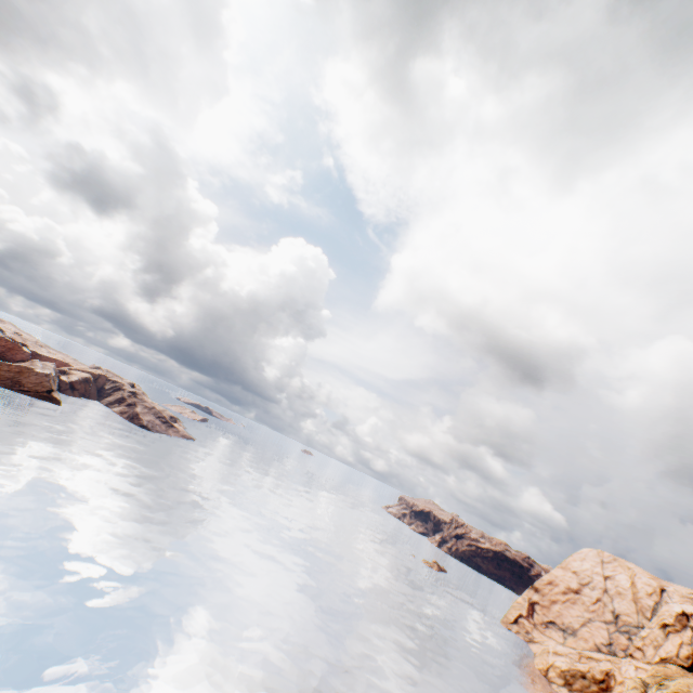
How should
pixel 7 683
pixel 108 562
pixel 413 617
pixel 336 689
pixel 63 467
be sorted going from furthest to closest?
1. pixel 413 617
2. pixel 63 467
3. pixel 108 562
4. pixel 336 689
5. pixel 7 683

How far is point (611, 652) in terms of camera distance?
79000mm

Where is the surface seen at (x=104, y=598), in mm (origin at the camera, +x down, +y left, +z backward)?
(26111, 25100, -35938)

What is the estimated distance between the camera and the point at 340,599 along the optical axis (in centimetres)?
6084

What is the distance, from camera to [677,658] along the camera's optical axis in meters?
62.3

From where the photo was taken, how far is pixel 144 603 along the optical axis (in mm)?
37812

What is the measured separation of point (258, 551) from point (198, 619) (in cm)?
2658

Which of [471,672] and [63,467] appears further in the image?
[63,467]

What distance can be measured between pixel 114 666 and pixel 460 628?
231 feet

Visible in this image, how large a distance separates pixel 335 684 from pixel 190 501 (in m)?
47.5

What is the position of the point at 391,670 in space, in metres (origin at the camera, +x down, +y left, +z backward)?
(43.67, -6.05, -46.66)

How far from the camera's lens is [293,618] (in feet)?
158

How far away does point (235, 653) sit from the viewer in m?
36.7

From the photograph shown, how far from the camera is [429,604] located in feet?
259

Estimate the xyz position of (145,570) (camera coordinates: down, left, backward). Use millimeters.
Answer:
(28192, 25325, -43688)

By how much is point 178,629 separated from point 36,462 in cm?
4287

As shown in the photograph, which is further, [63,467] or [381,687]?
[63,467]

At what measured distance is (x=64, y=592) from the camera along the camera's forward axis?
34.2m

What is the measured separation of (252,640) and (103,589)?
17391 millimetres

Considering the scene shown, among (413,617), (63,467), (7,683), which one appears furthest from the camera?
(413,617)

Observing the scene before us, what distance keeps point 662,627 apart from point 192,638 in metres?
88.3

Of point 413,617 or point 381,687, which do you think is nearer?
point 381,687

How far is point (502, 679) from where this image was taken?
59156 millimetres
